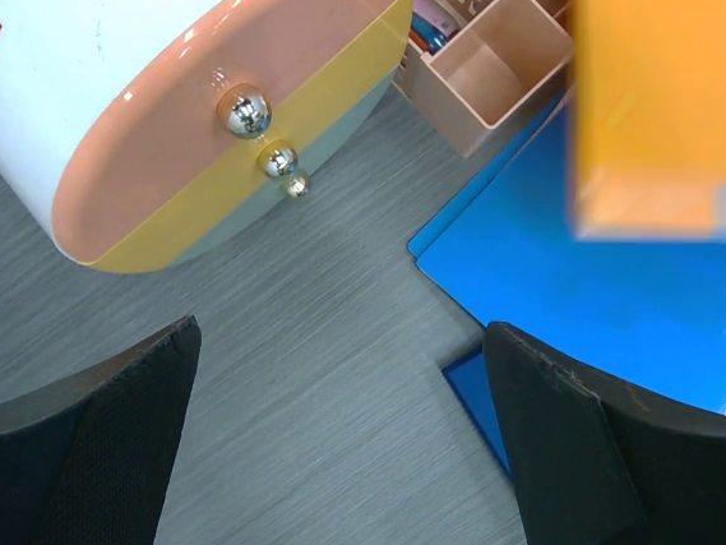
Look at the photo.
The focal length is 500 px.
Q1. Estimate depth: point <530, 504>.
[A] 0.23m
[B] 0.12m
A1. B

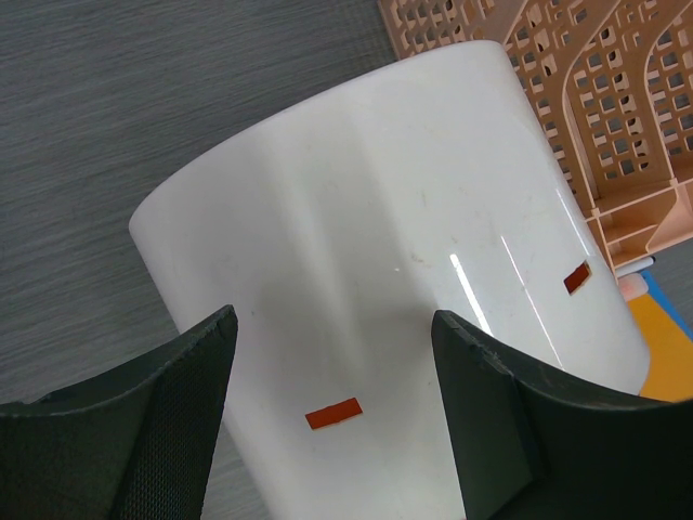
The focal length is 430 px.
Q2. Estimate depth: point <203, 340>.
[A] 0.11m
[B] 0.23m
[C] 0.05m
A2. A

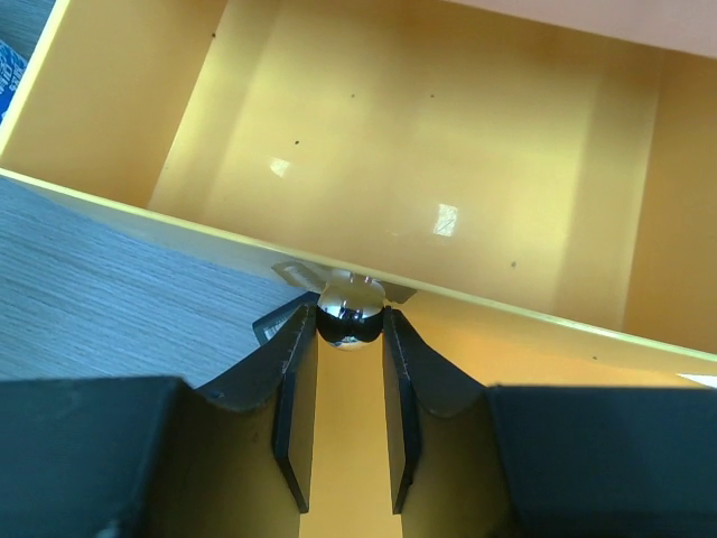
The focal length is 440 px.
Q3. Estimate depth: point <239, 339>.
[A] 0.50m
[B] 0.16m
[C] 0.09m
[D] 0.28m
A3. D

